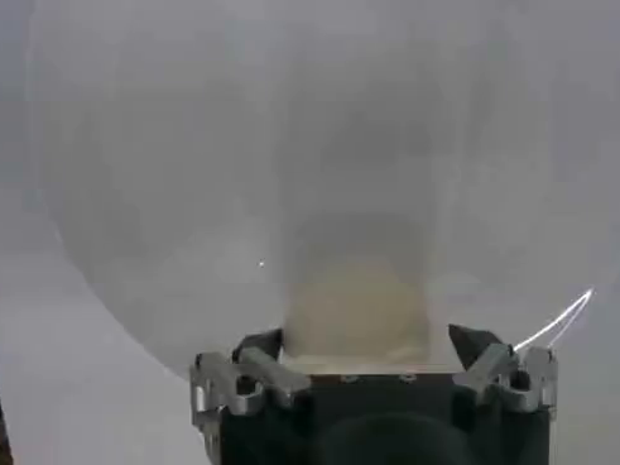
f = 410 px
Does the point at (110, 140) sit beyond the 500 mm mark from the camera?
No
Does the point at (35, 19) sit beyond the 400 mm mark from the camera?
No
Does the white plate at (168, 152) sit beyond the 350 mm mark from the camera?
No
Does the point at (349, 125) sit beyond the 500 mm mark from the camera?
No
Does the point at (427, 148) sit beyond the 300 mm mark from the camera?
No
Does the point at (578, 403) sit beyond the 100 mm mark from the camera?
Yes
